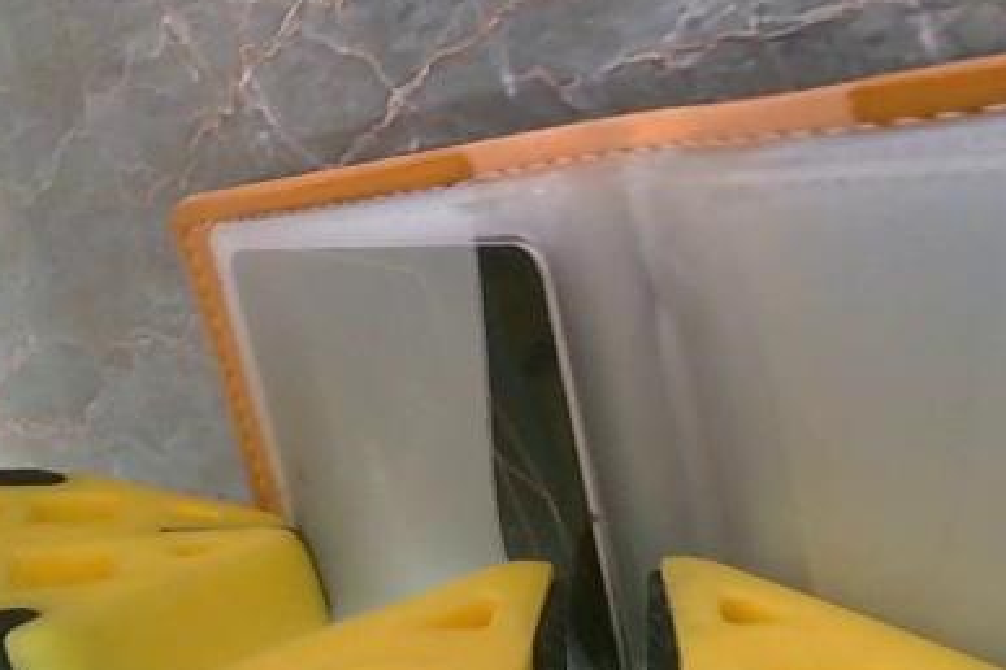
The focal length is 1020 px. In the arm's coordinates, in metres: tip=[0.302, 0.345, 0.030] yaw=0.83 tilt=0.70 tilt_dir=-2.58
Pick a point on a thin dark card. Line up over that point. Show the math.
Thin dark card: at (549, 523)
Where the gripper would land: (658, 564)
Gap right in the picture ≈ -0.013 m
Gap up in the picture ≈ 0.000 m
Picture right, in the arm's axes = (cos(yaw), sin(yaw)) = (cos(0.83), sin(0.83)) = (0.675, 0.738)
Picture up, in the arm's axes = (-sin(yaw), cos(yaw)) = (-0.738, 0.675)
Move = gap right × picture right + gap up × picture up = -0.013 × (0.675, 0.738) + 0.000 × (-0.738, 0.675) = (-0.009, -0.010) m
New position = tip + move = (0.302, 0.345) + (-0.009, -0.010) = (0.293, 0.335) m
Length of the move = √((-0.009)² + (-0.010)²) = 0.013 m
Lined up to begin with (within 0.02 m)? 0.013 < 0.02, so yes
